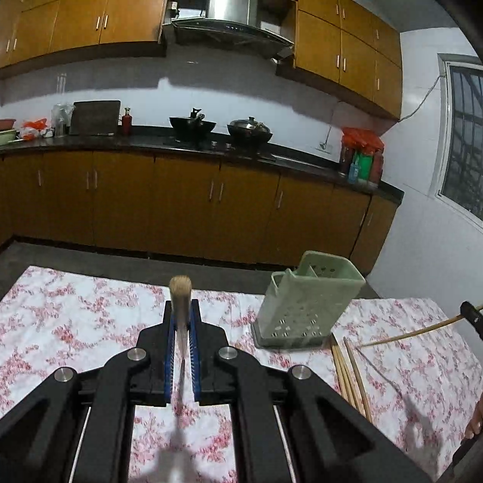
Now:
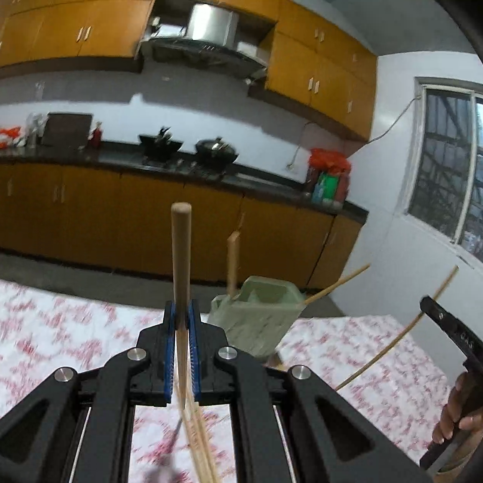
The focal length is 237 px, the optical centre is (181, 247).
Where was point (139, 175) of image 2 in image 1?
[173, 158]
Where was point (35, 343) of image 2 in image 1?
[75, 330]
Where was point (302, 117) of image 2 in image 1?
[332, 95]
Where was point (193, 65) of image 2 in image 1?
[217, 46]
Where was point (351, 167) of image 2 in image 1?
[384, 146]
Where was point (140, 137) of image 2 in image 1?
[172, 120]
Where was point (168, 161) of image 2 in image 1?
[202, 143]
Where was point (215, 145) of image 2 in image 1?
[249, 125]
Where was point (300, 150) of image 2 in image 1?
[332, 130]
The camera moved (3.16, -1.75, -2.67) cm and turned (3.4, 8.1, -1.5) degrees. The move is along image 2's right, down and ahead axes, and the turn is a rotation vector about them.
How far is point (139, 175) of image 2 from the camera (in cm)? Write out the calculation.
In image 1: (173, 158)
Lens distortion: too large to triangulate
Depth by eye: about 133.0 cm
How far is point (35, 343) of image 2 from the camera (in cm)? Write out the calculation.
In image 1: (75, 330)
Lens distortion: too large to triangulate
Depth by eye: about 30.8 cm
